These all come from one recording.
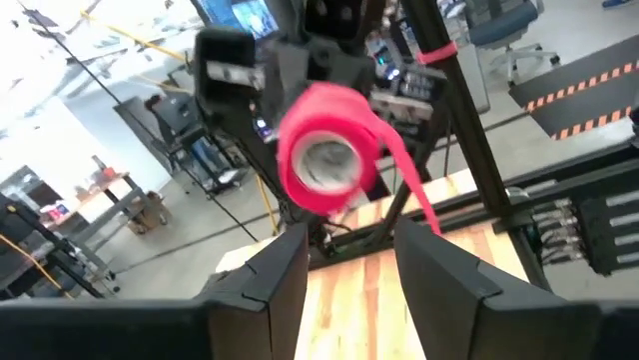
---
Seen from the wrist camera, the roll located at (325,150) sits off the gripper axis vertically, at 2.0 cm up.
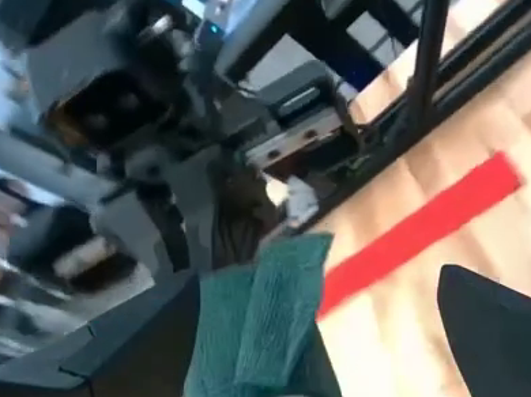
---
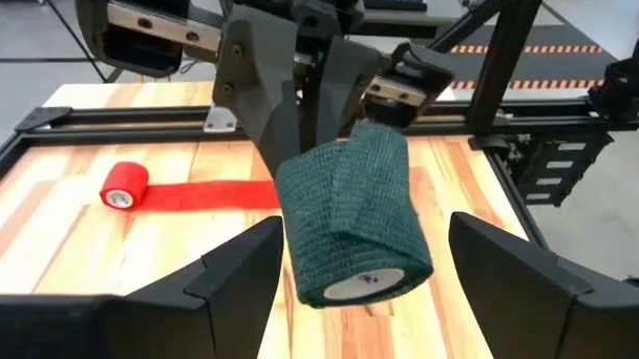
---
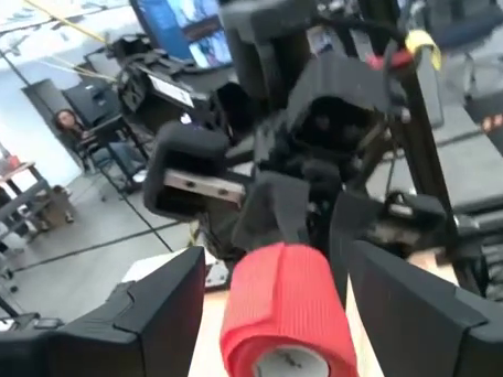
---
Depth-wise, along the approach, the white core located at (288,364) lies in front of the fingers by 1.2 cm.
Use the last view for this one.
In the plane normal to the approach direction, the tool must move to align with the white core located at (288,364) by 0.7 cm to the right and 5.1 cm down.
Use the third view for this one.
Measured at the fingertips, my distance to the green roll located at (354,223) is 0.5 cm.
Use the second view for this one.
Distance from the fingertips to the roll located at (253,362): 4.5 cm.
